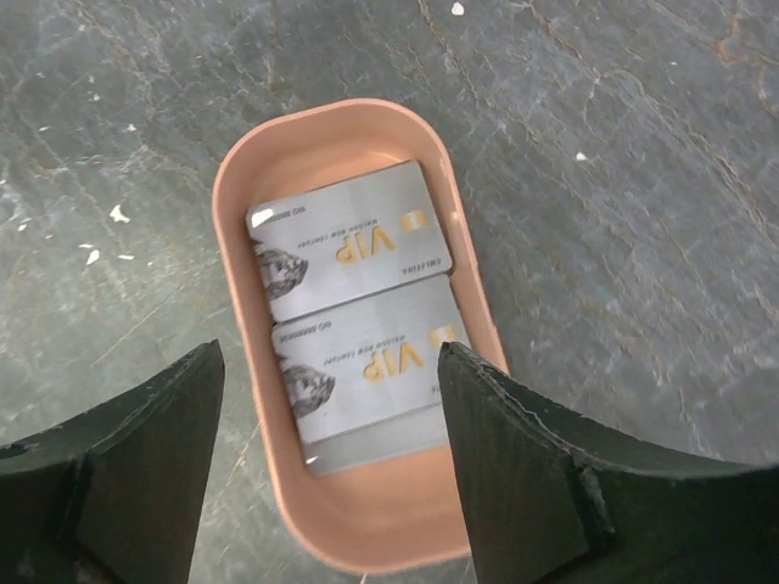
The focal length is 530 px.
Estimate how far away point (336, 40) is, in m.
0.271
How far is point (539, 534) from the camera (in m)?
0.077
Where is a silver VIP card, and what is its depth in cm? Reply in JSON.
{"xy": [347, 237], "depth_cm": 24.5}
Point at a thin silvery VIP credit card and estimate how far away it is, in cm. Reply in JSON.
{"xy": [358, 352], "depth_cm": 24.1}
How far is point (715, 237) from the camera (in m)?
0.250
